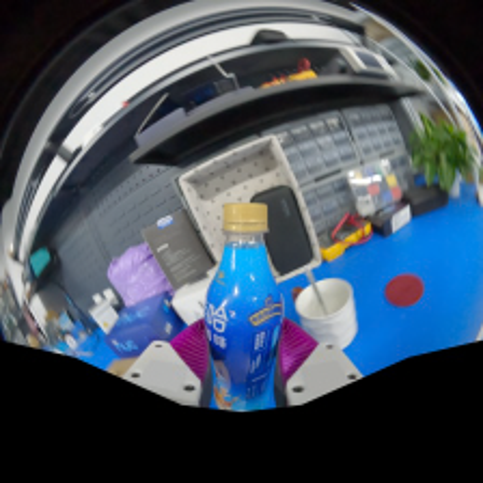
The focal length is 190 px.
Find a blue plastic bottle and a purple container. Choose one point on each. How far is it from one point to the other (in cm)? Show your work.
Blue plastic bottle: pixel (244, 318), depth ≈ 9.2 cm
Purple container: pixel (139, 274), depth ≈ 50.0 cm
Gap across the image ≈ 31.9 cm
Depth gap = 50.0 - 9.2 = 40.8 cm
Total distance = sqrt(gap across the image^2 + depth gap^2) = sqrt(31.9^2 + 40.8^2) = 51.8 cm
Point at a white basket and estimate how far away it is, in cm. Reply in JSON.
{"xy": [233, 182], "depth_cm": 48.8}
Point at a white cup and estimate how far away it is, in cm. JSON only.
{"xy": [326, 305], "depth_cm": 27.0}
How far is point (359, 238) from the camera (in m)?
0.450
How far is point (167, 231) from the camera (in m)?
0.483
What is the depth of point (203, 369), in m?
0.073
